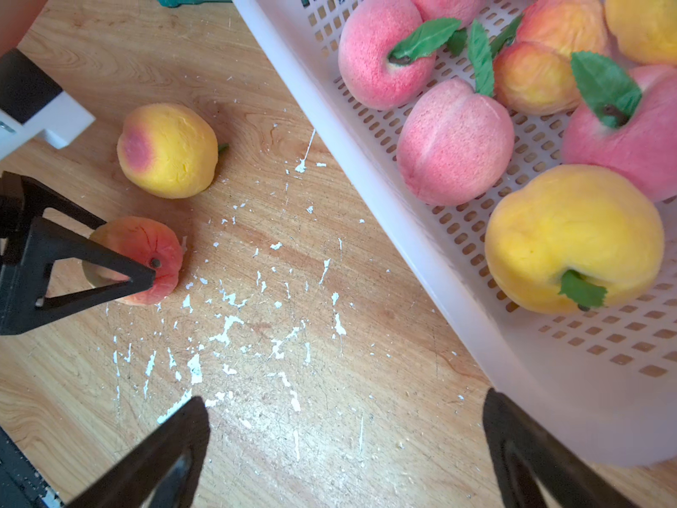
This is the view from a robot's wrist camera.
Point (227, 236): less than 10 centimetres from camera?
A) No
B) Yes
A
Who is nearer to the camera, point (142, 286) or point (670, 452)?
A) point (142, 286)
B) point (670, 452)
B
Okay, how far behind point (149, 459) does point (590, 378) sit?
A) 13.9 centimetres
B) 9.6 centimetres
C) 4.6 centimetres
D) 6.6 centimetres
C
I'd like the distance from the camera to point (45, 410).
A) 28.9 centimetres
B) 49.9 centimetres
A
